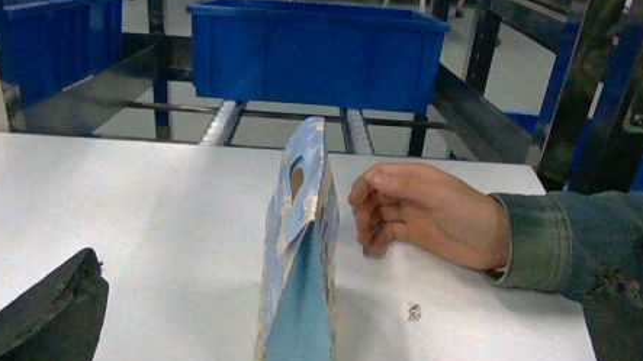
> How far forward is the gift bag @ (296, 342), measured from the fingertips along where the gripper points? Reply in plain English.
Only counting the approach direction, the gift bag @ (296, 342) is forward of the fingertip plane by 153 millimetres.
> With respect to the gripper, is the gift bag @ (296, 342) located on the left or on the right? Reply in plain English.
To line up with the gift bag @ (296, 342), the gripper must shift left.
